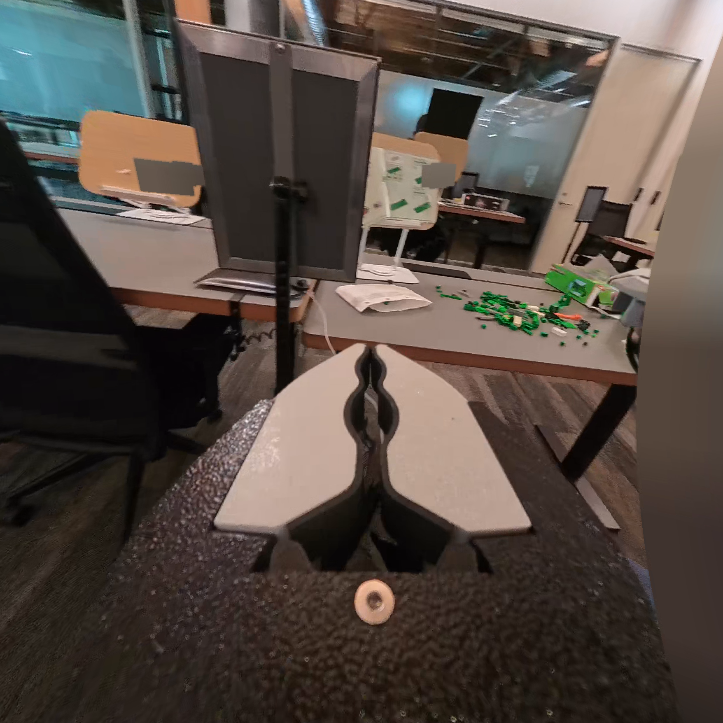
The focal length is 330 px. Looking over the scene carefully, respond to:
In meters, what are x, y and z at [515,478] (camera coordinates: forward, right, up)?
(0.072, 0.035, -0.026)

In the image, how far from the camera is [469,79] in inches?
145.35

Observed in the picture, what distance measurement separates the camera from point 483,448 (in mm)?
79

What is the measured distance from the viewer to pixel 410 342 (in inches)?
27.35

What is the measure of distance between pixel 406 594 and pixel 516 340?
2.698 ft

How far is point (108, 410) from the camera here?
0.743 meters

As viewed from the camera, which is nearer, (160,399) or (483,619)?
(483,619)

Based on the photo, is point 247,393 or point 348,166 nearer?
point 348,166

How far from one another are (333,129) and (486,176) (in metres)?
4.435

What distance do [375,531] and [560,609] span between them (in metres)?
1.086

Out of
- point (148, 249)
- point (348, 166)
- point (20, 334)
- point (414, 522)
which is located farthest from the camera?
point (148, 249)

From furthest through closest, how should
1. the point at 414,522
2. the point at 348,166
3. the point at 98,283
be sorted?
the point at 98,283, the point at 348,166, the point at 414,522

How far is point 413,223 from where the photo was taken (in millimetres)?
1037

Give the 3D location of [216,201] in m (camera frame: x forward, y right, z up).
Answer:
(0.532, -0.223, 0.248)

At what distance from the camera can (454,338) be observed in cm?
74.3

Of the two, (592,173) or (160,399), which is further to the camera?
(592,173)

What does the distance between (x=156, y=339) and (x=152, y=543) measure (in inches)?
30.73

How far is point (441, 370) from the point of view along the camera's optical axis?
202.7 cm

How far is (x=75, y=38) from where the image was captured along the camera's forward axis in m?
3.672

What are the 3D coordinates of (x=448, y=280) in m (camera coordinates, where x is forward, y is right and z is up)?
(1.146, 0.306, 0.279)

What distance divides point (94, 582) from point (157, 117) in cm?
487.6

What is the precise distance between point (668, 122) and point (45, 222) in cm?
574.8

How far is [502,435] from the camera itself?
0.083m
